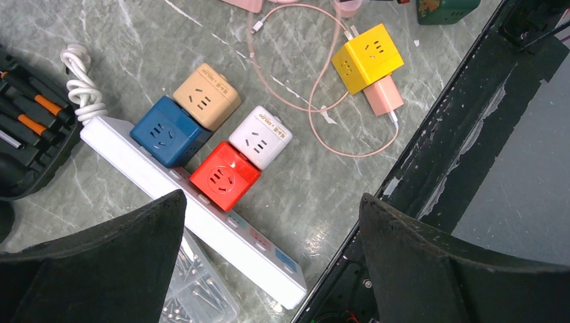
Ignoring the half of the frame that the pink rectangular plug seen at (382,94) is in, which half remains to look at, left or right?
Left

Someone directly in front of the camera, looking back at it, wants to face the pink rectangular plug. Should they turn left or right?
Left

